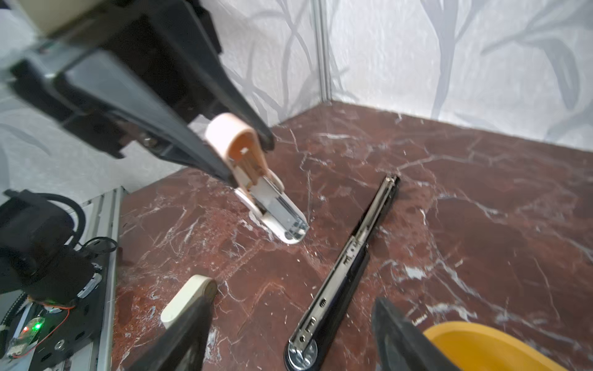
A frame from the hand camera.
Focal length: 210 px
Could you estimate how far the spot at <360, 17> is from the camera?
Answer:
About 582 mm from the camera.
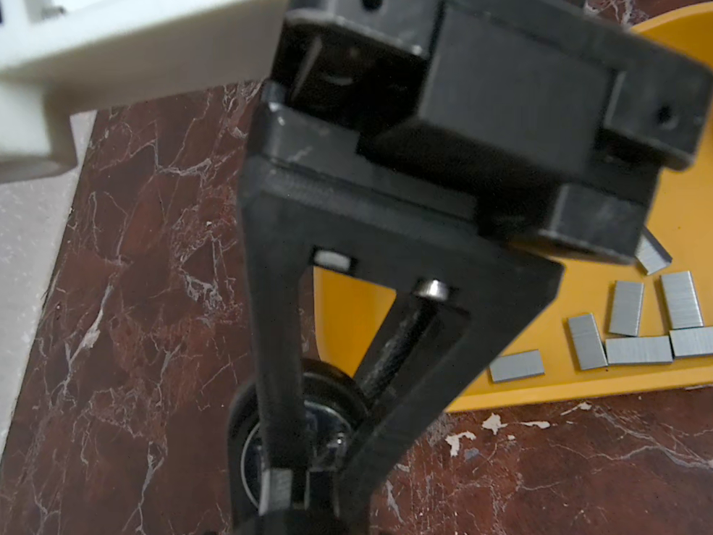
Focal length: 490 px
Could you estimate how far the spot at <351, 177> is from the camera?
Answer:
About 86 mm from the camera.
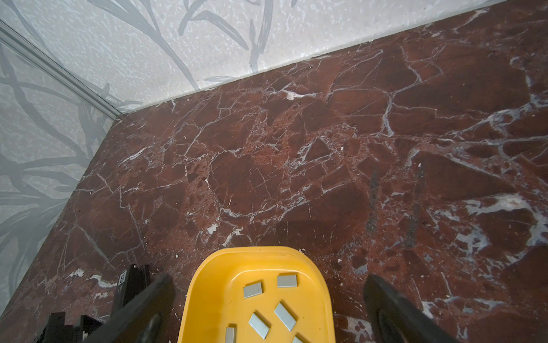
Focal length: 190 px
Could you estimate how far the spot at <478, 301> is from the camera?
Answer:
About 186 mm from the camera.
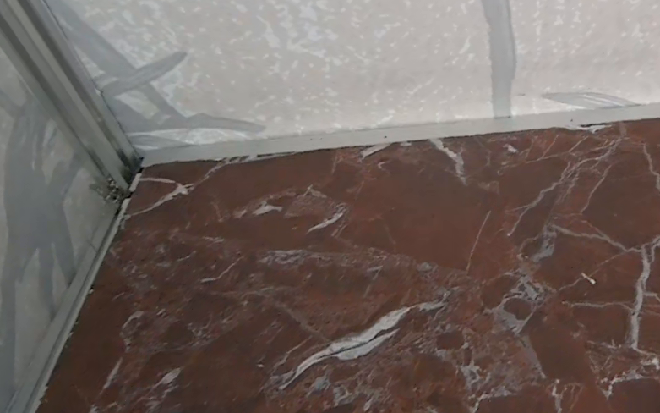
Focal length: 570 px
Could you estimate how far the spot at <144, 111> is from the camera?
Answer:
About 611 mm from the camera.
